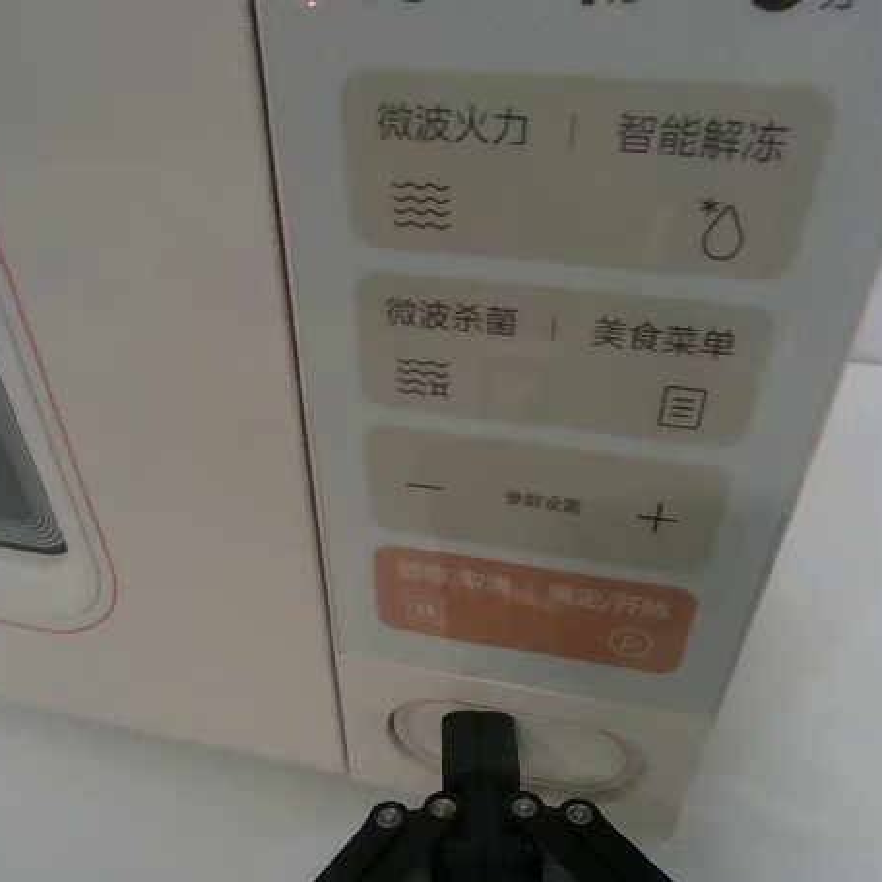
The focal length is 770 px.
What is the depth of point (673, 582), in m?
0.13
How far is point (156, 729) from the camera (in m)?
0.20
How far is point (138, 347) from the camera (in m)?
0.13
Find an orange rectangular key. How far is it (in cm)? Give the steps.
Position in the image: (528, 611)
Edge pixels: (376, 587), (688, 633)
Size in pixels = √((688 − 376)² + (633 − 587)²) = 315 px
Real size ≈ 5.8 cm
Depth = focal length × real size ÷ size in pixels = 770 × 5.8 ÷ 315 = 14.2 cm
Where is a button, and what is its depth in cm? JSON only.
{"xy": [572, 755], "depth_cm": 16.8}
